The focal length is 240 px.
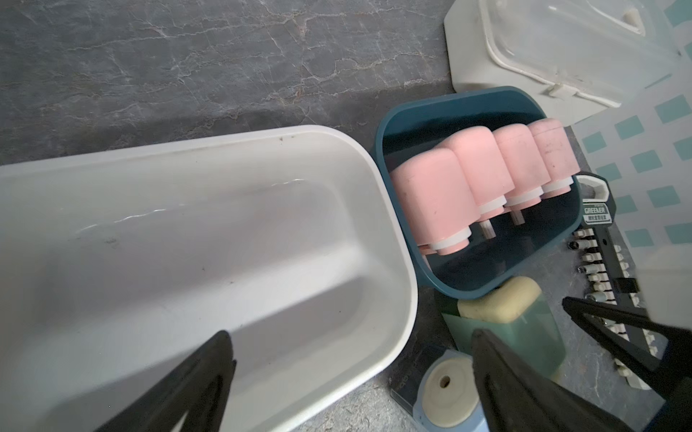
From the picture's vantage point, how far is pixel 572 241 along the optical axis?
34.5 cm

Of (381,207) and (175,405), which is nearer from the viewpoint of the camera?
(175,405)

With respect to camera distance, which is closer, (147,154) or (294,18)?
(147,154)

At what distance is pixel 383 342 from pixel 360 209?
97 millimetres

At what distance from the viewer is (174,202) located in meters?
0.176

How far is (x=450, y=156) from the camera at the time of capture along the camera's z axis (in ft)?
0.645

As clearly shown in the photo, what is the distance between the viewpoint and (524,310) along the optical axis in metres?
0.186

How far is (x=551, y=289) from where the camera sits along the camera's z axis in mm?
315

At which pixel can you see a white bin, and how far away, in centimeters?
(404, 269), 17.6 centimeters

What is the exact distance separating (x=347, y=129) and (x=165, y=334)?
0.752ft

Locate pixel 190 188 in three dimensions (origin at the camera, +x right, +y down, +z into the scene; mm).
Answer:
(-111, -14, 169)

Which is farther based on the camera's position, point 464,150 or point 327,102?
point 327,102

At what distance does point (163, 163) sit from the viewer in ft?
0.461

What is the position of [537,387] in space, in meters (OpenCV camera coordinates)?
(0.050, 0.045, 0.064)

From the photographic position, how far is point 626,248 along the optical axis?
0.394m

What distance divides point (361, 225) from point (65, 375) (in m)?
0.213

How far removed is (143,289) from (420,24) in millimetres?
434

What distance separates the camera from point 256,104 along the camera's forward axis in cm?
23.6
